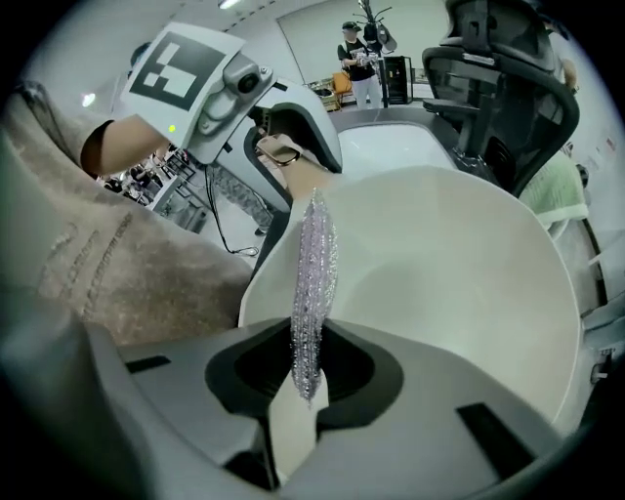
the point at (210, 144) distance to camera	95 mm
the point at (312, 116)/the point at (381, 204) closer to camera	The point at (312, 116)
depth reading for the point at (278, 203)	141 mm
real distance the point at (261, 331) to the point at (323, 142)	164 mm
